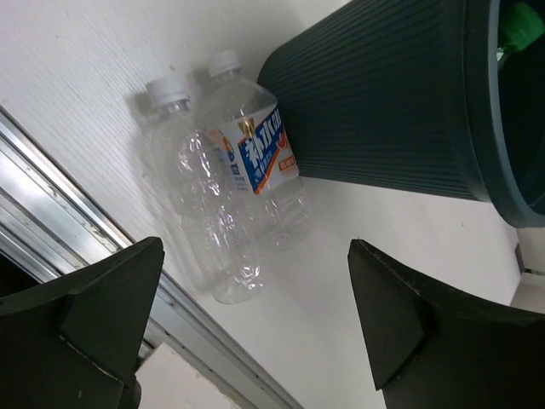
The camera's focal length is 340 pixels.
Am I to the right of the bottle at (190, 170), meaning I should slide left? True or false? Answer: true
Distance from the end of the fingers to the white cap at (224, 61), please. In cm, please. Answer: 21.5 cm
camera to the bottle at (190, 170) distance pls
In cm, please. Answer: 28.0 cm
